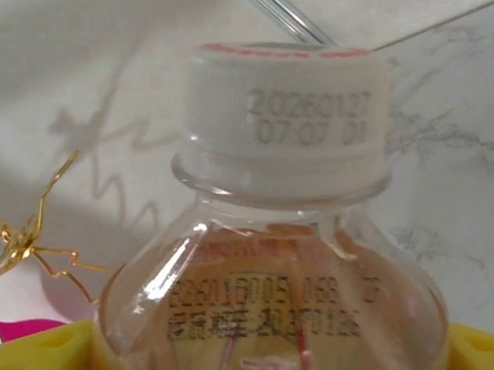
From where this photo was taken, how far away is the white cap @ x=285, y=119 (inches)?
2.9 in
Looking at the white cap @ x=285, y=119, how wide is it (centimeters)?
3.5 cm
